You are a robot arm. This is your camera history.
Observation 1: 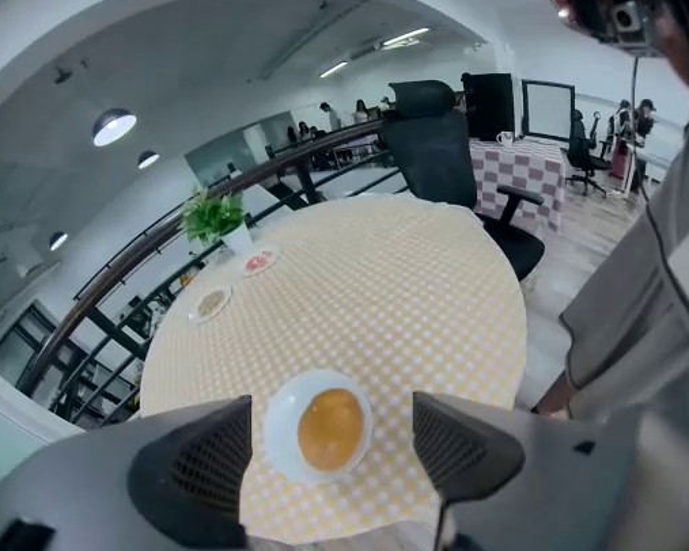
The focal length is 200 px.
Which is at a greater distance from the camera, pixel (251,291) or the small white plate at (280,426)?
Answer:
Pixel (251,291).
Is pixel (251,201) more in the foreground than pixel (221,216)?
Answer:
No.
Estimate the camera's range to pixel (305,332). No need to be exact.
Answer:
0.36 m.
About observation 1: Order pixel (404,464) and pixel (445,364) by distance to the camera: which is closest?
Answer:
Pixel (404,464).
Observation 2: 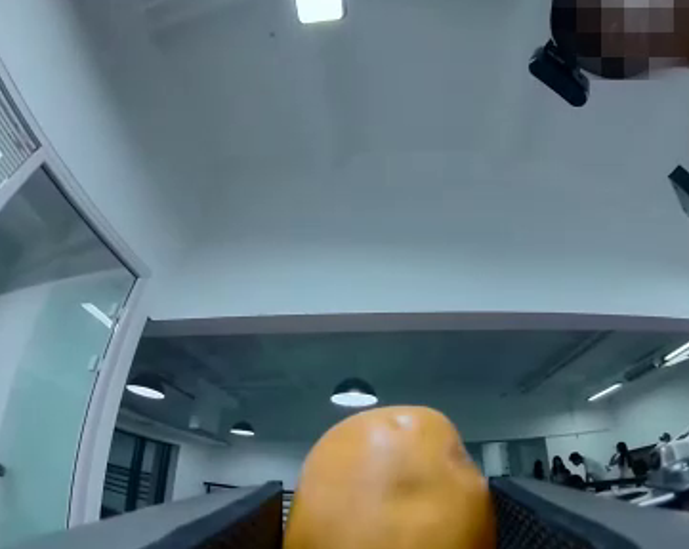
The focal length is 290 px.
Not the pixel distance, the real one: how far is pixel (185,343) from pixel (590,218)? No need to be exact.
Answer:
5.84 m.
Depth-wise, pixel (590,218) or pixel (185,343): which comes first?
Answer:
Pixel (590,218).
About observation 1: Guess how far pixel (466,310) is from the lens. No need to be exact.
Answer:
0.31 m.
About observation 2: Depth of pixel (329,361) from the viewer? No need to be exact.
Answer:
5.23 m.
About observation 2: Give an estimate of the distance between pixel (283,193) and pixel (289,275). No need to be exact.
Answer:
0.89 m.
